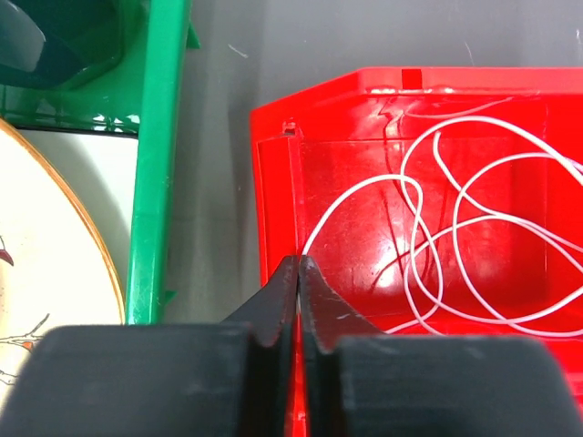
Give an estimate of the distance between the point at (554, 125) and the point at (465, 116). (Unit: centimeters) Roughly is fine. 5 cm
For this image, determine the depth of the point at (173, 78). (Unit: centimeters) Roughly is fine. 13 cm
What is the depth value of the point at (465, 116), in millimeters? 159 mm
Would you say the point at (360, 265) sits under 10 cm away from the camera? Nope
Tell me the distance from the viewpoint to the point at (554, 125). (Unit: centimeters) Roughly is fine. 17 cm
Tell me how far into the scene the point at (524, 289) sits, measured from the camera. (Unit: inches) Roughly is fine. 8 in
